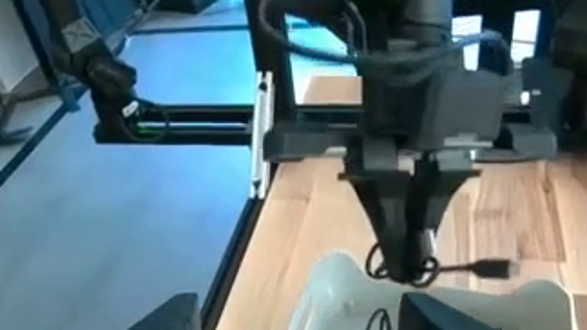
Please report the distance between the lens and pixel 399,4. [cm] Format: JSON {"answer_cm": 36.5}
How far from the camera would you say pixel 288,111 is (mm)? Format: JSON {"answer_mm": 769}
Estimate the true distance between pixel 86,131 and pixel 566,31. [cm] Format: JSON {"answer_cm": 241.7}
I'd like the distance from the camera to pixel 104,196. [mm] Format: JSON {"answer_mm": 2254}
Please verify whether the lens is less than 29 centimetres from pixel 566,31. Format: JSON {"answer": false}
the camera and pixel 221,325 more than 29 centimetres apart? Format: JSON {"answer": true}
